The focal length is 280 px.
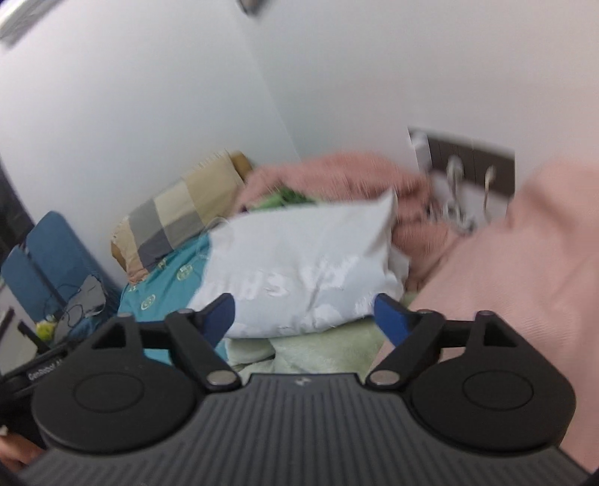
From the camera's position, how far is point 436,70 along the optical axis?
0.396m

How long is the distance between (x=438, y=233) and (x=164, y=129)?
1.264 m

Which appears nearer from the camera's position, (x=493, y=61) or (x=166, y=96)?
(x=493, y=61)

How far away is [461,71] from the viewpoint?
347mm

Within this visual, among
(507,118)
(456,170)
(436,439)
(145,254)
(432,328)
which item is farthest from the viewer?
(145,254)

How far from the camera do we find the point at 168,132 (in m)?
1.163

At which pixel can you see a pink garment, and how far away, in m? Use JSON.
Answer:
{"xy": [517, 269], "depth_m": 0.159}

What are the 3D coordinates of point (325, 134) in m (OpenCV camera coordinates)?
(0.075, -0.360, 0.966)

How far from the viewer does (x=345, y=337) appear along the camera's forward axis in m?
0.241

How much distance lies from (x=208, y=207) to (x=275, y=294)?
919 mm

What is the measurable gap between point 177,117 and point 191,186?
14.72 inches

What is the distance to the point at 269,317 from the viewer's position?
0.264 metres

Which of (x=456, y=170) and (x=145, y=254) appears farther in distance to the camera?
(x=145, y=254)

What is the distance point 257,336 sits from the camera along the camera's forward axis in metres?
0.277

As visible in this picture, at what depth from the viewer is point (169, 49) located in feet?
3.288

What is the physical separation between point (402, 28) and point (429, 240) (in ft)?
1.283

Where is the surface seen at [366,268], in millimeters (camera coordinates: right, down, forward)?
(54, 30, 238)

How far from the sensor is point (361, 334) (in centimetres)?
23.8
